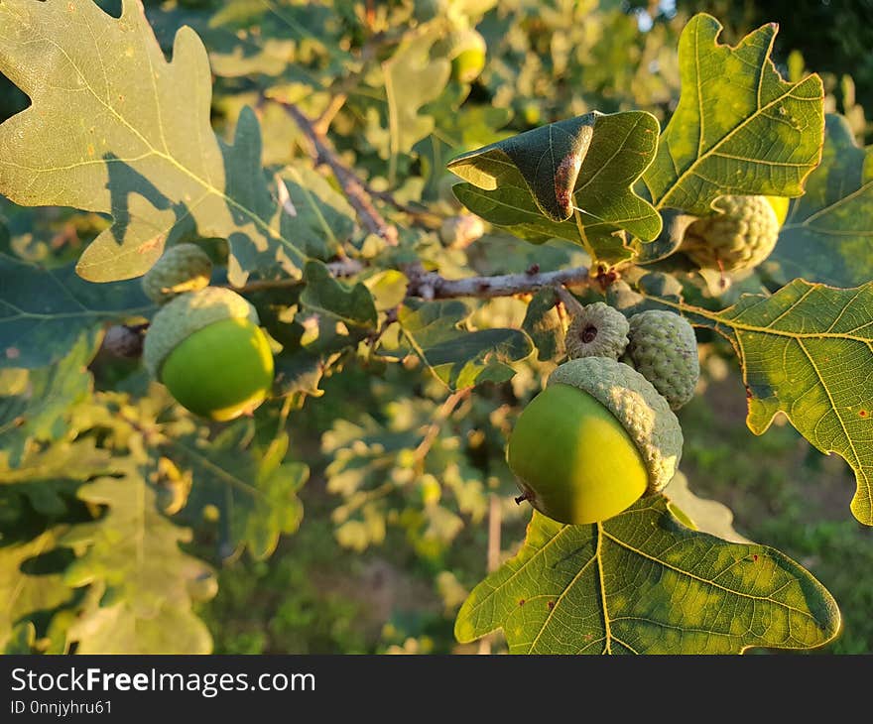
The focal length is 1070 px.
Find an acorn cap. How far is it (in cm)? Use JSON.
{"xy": [630, 411], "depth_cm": 13.5}
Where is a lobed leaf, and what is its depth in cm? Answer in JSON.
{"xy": [646, 591], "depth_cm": 15.2}
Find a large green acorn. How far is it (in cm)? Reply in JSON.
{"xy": [594, 442], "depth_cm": 13.2}
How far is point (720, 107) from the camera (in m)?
0.153
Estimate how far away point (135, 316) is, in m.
0.198
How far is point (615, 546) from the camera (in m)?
0.155
